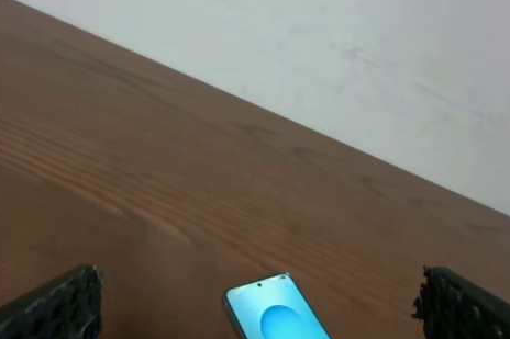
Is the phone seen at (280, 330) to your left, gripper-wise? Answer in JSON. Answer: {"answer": false}
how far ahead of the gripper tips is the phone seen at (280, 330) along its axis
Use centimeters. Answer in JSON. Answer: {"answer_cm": 11.6}
